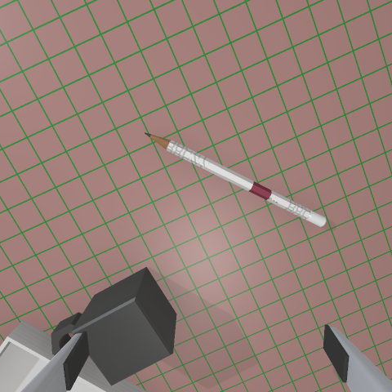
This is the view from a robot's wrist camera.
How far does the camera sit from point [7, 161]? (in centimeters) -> 18.4
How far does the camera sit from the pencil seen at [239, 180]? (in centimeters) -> 18.1
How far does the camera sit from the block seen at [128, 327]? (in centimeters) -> 16.1
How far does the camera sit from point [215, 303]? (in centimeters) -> 20.5
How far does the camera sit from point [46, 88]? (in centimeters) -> 17.7
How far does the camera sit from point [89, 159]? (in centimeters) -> 18.5
